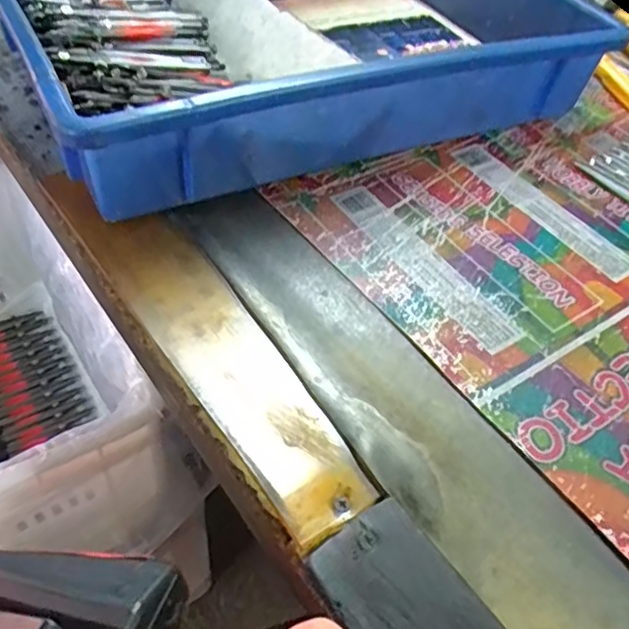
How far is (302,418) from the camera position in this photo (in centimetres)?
28.5

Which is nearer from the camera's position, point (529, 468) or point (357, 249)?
point (529, 468)

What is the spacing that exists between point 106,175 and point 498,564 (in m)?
0.276

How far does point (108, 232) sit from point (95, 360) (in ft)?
0.526

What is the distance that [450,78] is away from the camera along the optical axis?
0.409m

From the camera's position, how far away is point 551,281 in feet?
1.230

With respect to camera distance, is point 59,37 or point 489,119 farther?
point 489,119

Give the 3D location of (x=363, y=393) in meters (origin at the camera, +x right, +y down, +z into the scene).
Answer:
(0.024, 0.039, 0.298)

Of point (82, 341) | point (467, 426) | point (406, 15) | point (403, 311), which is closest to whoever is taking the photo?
point (467, 426)

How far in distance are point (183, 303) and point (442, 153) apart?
0.238 meters

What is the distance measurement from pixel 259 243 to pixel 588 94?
359 millimetres

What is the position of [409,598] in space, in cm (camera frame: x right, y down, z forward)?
(3.7, 11.0, 23.2)

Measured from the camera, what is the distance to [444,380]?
1.032 feet

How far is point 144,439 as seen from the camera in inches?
16.78

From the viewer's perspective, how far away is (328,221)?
388 mm

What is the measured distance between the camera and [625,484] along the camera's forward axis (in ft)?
0.934

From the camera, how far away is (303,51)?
44.4 cm

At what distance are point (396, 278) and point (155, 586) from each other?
0.230 m

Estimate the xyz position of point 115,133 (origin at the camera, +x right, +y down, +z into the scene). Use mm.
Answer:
(-101, -92, 304)

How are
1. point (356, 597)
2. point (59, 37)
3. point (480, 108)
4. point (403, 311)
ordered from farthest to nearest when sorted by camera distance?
point (480, 108)
point (59, 37)
point (403, 311)
point (356, 597)

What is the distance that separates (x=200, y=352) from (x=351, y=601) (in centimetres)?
14.0

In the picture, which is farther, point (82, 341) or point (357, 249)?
point (82, 341)

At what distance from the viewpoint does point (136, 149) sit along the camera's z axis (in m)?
0.321
